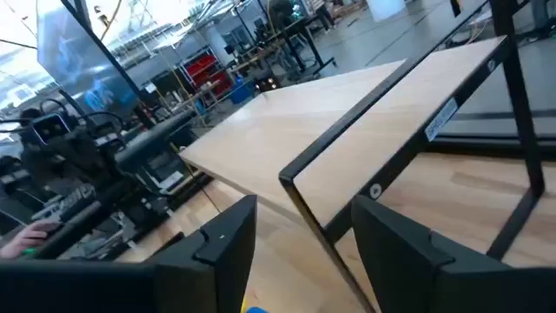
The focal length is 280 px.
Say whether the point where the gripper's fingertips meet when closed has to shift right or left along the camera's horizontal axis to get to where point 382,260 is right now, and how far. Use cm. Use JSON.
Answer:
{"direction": "right", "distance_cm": 1.9}

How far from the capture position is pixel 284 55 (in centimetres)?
351.7

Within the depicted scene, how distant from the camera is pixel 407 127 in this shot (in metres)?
0.164

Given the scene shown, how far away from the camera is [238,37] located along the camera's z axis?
3266mm

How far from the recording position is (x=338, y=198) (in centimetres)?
14.3

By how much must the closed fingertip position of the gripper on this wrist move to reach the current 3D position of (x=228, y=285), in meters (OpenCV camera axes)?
(-0.023, 0.013, -0.041)

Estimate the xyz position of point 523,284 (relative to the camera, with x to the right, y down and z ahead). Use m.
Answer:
(0.035, 0.018, 0.040)

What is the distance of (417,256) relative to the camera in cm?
6.4

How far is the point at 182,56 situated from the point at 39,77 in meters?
1.353

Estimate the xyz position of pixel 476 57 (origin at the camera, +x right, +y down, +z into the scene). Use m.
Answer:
(0.137, -0.069, 0.193)

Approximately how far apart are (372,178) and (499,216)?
185 millimetres

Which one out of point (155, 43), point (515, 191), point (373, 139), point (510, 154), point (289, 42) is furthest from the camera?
point (289, 42)

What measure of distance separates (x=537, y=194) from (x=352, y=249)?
0.565ft

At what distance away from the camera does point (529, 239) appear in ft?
0.719

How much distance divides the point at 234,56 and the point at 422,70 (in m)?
3.292

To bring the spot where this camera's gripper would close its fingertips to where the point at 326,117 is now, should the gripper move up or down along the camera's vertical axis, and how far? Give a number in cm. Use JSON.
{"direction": "up", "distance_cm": 5.3}

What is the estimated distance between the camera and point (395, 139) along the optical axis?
15.9 centimetres

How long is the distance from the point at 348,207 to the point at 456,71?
0.431 feet

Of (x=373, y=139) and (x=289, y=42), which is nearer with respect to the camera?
(x=373, y=139)

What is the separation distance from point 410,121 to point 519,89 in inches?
4.62

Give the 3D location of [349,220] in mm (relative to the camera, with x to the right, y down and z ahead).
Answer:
(35, 31, 138)

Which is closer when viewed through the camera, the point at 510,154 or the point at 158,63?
the point at 510,154

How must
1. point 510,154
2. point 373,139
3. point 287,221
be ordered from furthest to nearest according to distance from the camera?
point 287,221
point 510,154
point 373,139

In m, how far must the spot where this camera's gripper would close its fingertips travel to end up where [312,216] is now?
0.025

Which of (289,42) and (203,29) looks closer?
(203,29)

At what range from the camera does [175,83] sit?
299.7cm

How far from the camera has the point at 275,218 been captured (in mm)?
433
